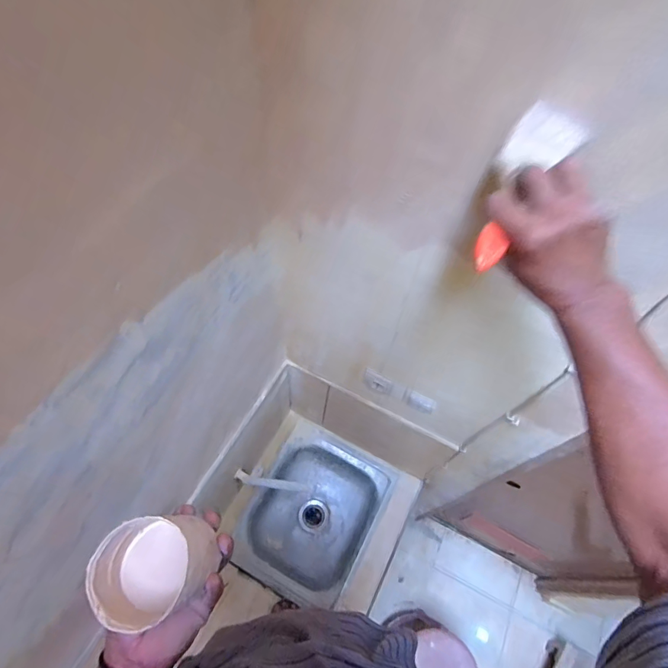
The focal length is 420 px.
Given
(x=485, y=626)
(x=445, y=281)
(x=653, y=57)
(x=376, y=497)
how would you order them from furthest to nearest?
(x=485, y=626) > (x=376, y=497) > (x=445, y=281) > (x=653, y=57)

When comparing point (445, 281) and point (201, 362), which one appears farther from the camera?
point (201, 362)

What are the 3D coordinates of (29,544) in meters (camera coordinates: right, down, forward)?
(-0.407, 0.282, 0.564)

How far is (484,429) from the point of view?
100.5cm

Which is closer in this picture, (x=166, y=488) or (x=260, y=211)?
(x=260, y=211)

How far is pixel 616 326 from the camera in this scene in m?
0.355

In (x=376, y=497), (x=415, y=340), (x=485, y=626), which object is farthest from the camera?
(x=485, y=626)

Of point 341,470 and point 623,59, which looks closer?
point 623,59

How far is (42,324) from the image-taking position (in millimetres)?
419

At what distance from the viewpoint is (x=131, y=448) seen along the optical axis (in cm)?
68.8

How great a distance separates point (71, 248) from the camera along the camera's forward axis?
1.330 feet

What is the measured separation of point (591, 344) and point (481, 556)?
6.850 ft

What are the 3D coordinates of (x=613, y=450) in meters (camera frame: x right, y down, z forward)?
(0.228, 0.095, 0.344)

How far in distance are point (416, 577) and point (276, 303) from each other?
1732 mm

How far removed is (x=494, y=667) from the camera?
1.842m

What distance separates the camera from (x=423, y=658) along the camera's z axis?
1496 mm

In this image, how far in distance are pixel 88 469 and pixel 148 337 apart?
208 mm

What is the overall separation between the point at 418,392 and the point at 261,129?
68.8 centimetres

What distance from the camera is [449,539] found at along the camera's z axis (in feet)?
6.889

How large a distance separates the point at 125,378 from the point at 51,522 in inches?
8.74

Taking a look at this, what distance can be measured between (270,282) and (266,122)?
343 millimetres

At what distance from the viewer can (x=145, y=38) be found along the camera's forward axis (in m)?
0.378

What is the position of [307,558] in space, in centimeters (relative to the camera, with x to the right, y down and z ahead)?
(-9.4, 78.7, 147.7)
